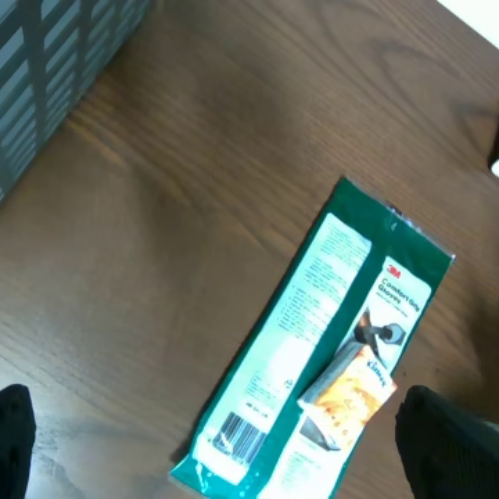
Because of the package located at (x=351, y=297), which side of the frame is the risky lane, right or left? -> right
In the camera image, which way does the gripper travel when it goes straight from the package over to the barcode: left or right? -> left
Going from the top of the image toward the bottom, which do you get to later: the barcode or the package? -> the barcode
